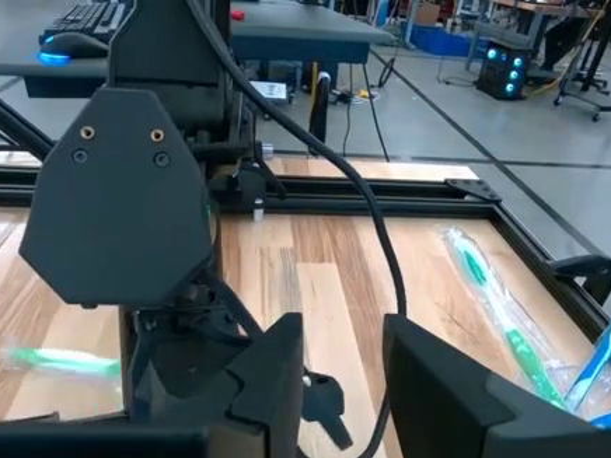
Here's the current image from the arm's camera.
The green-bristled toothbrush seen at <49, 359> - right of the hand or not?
Nope.
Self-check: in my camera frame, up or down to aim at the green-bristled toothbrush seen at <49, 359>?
Down.
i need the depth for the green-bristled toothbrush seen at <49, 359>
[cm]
35.5 centimetres.
